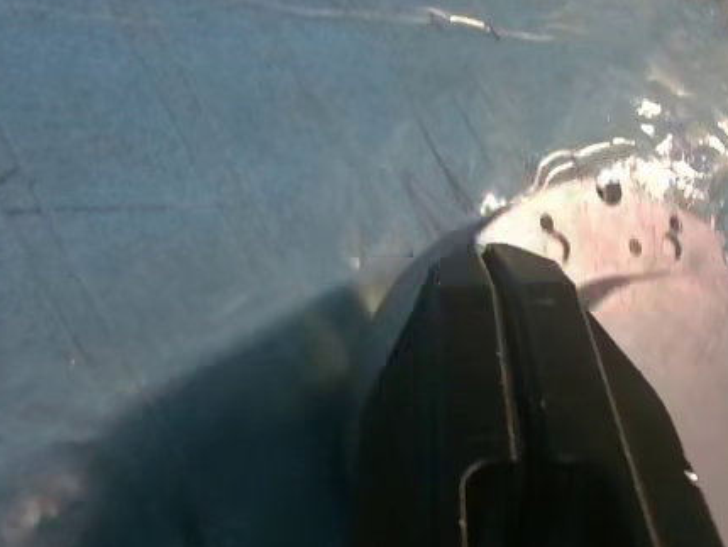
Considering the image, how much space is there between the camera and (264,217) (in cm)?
14.0

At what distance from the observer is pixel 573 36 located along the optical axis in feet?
0.984

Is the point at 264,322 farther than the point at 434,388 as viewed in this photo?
Yes

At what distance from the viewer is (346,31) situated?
0.188 metres

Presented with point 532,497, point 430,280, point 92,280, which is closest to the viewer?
point 532,497

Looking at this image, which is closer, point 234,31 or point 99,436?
point 99,436

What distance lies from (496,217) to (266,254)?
48 mm

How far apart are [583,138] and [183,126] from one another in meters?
0.174

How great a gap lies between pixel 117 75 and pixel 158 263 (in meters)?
0.041

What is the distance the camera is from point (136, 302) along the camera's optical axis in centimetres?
11.4

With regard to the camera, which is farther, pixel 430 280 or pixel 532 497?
pixel 430 280

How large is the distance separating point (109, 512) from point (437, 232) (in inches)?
4.03

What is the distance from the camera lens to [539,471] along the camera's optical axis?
6.0 centimetres

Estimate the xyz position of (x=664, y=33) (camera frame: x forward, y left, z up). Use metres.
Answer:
(0.406, -0.193, 0.155)

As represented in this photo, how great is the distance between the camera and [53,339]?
0.339ft

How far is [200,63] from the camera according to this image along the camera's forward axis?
14.7 cm

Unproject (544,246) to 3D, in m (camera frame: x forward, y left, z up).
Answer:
(0.113, -0.031, 0.005)

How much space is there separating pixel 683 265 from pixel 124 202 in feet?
0.338

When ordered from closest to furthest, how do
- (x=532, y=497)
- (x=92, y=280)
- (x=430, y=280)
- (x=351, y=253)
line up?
(x=532, y=497) < (x=430, y=280) < (x=92, y=280) < (x=351, y=253)

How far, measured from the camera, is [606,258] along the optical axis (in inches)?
4.43

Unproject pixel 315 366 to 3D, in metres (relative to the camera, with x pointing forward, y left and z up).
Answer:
(0.131, 0.009, -0.018)

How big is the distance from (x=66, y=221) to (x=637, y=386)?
0.300 feet

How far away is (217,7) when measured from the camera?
0.521 ft
